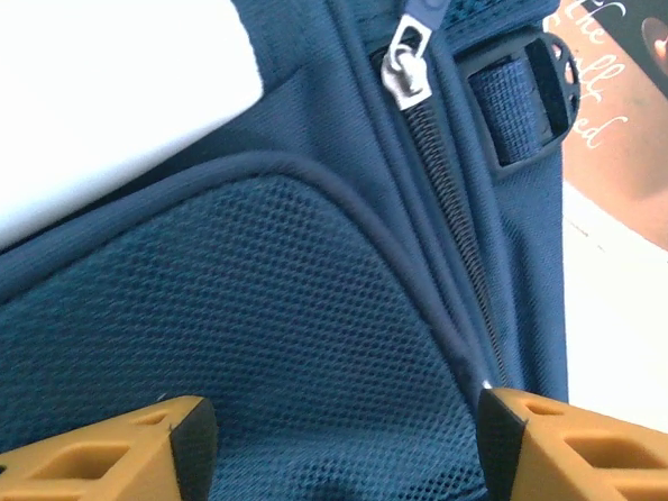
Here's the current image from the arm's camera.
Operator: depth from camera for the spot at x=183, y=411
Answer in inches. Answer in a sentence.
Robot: The spot at x=183, y=411 lies at roughly 3.2in from the camera.
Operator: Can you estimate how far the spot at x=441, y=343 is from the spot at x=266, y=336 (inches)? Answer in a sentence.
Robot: The distance of the spot at x=266, y=336 from the spot at x=441, y=343 is about 1.7in.
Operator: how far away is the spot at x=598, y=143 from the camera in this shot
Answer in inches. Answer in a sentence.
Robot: The camera sees the spot at x=598, y=143 at a depth of 7.7in.
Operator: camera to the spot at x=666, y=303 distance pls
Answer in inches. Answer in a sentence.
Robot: Relative to the camera, the spot at x=666, y=303 sits at a depth of 9.3in.
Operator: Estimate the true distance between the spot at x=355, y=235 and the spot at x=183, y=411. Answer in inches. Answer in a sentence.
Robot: The spot at x=355, y=235 and the spot at x=183, y=411 are 2.0in apart.
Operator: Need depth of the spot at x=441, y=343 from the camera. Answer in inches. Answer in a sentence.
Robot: From the viewpoint of this photo, the spot at x=441, y=343 is 4.2in away.
